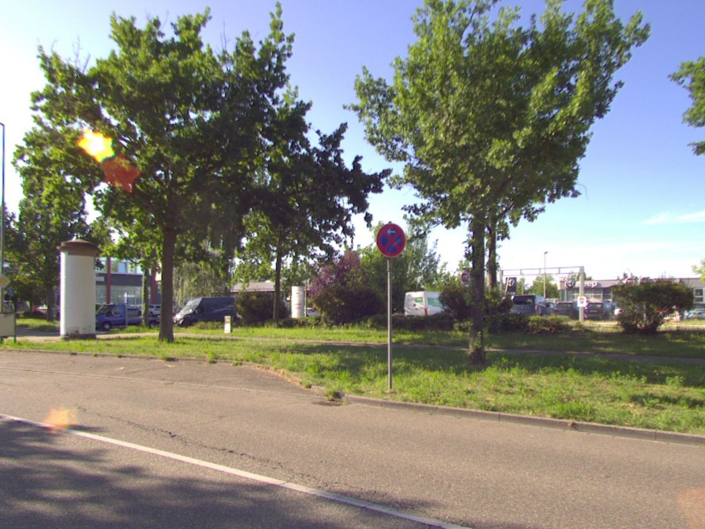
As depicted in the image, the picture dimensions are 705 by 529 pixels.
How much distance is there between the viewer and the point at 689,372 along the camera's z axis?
11.3 meters

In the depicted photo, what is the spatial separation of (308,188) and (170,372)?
10896 millimetres

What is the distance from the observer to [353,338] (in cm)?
2274

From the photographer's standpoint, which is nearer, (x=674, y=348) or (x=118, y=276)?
(x=674, y=348)

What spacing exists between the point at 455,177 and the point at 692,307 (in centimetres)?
1117

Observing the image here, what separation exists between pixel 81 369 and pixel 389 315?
1567 cm

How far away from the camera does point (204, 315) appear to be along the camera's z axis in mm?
50224

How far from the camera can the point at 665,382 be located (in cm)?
1016

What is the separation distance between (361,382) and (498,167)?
4.78 metres

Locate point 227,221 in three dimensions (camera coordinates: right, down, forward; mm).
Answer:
(-3668, -1225, 16530)

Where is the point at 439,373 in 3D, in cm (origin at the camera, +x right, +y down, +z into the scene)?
(170, 209, 1109)

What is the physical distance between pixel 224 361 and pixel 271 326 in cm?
1406

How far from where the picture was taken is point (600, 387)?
31.4 feet

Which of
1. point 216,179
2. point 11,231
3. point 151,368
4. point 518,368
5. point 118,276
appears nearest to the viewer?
point 518,368

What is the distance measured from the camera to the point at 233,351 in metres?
17.4

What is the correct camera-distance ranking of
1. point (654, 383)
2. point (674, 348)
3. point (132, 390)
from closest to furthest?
point (654, 383), point (132, 390), point (674, 348)

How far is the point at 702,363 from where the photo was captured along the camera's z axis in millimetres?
12371

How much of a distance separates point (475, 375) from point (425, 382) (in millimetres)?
1167

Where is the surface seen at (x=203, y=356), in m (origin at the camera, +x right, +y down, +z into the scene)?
(-4.34, 2.59, 16.28)

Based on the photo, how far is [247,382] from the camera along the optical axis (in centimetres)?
1209

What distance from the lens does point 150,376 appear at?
517 inches

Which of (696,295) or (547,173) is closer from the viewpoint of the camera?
(547,173)

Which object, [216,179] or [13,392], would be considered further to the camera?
[216,179]
